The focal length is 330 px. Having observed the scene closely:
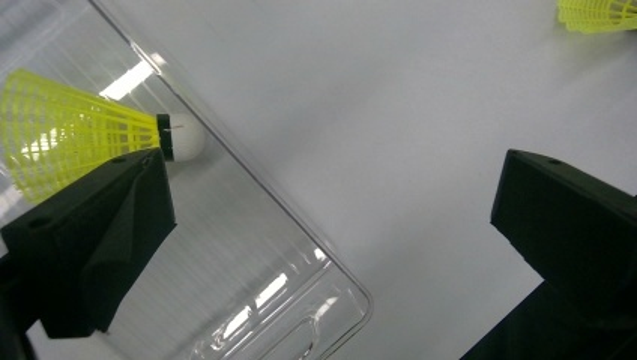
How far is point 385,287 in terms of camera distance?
0.229 meters

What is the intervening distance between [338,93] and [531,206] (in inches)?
5.88

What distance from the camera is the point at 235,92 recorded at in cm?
20.0

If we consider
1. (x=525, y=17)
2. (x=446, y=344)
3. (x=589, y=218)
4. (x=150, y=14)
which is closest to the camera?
(x=589, y=218)

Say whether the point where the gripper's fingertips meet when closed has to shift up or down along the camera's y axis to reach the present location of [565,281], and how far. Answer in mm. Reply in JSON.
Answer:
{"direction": "down", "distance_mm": 27}

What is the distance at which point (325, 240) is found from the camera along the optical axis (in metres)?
0.219

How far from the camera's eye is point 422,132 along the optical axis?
220mm

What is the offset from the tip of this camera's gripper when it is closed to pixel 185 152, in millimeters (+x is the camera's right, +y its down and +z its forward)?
(-77, -11, 68)

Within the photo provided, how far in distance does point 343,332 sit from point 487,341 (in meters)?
0.113

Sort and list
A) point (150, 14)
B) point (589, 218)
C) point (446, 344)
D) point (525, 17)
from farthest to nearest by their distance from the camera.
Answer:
point (446, 344) > point (525, 17) > point (150, 14) > point (589, 218)

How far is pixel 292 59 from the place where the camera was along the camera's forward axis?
0.203m

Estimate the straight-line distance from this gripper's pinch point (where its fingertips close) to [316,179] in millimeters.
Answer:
106

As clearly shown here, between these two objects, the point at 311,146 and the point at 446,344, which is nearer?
the point at 311,146

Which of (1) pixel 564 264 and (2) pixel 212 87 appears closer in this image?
(1) pixel 564 264

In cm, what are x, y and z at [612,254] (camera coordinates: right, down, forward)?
(5.6, 1.4, 6.1)

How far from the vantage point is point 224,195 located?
20.6 centimetres

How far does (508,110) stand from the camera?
0.227 metres

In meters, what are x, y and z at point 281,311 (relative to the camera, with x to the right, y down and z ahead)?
(-0.025, 0.089, 0.220)

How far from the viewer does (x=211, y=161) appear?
0.203 m

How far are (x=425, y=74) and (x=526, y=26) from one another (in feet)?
0.262

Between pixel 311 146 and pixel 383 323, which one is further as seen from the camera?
pixel 383 323

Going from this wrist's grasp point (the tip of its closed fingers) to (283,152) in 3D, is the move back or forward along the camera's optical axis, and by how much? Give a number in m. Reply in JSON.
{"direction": "forward", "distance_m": 0.101}

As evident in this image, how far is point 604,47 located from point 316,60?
0.208 meters

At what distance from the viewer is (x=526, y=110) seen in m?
0.229

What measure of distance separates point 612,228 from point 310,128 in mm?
166

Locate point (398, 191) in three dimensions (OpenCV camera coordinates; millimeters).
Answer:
(55, 7, 222)

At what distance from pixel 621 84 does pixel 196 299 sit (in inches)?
13.20
